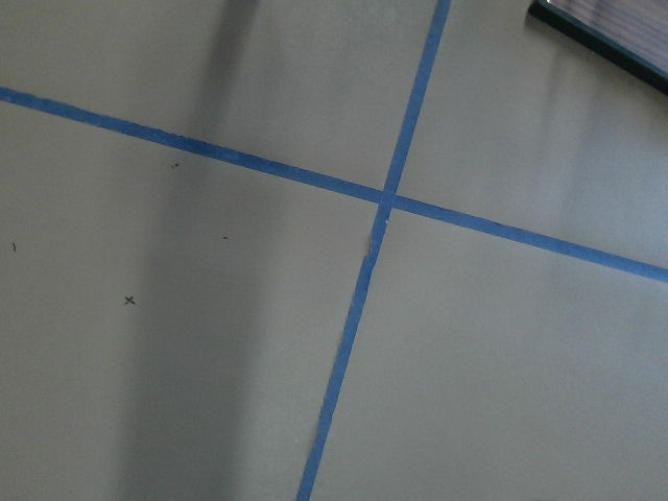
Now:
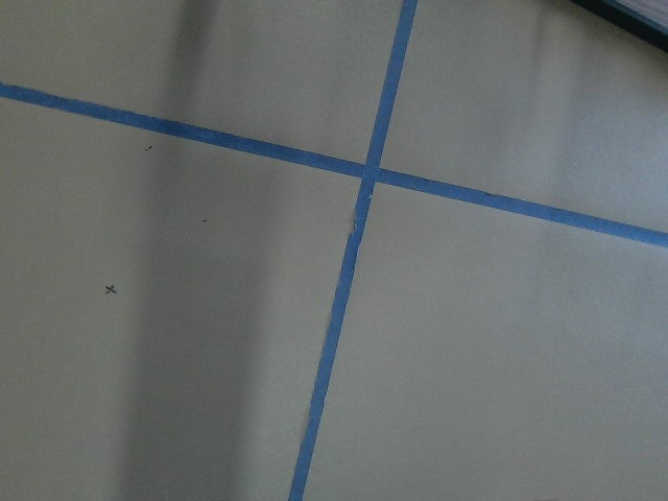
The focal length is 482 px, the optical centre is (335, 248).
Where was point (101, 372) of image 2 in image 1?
[118, 379]
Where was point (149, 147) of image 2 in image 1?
[176, 165]
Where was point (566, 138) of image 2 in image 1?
[574, 175]
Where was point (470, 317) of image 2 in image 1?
[476, 342]
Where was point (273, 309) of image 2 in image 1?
[288, 326]
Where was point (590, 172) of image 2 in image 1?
[596, 209]
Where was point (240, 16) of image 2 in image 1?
[270, 43]
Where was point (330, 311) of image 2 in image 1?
[342, 330]
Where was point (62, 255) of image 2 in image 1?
[85, 264]
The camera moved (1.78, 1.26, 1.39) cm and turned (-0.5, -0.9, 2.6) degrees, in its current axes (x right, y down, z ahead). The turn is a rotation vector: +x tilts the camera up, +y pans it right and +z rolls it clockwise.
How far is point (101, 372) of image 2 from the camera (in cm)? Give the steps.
In image 1: (118, 379)
Lens distortion: small
Corrected for the turn = (118, 379) rotated by (0.5, 0.9, -2.6) degrees = (134, 383)
Parallax in x = 134 - 101 = 33 px
Pixels from centre = 134 - 335 = -201 px
Depth = (focal length · move right - pixels from centre · move ahead) / parallax = (482 · 1.78 - (-201) · 1.39) / 33 = (857.96 - (-279.39)) / 33 = 1137.35 / 33 = 34.5 cm
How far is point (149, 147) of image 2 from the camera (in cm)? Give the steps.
In image 1: (176, 165)
Lens distortion: small
Corrected for the turn = (176, 165) rotated by (0.5, 0.9, -2.6) degrees = (180, 168)
Parallax in x = 180 - 149 = 31 px
Pixels from centre = 180 - 335 = -155 px
Depth = (focal length · move right - pixels from centre · move ahead) / parallax = (482 · 1.78 - (-155) · 1.39) / 31 = (857.96 - (-215.45)) / 31 = 1073.41 / 31 = 34.6 cm
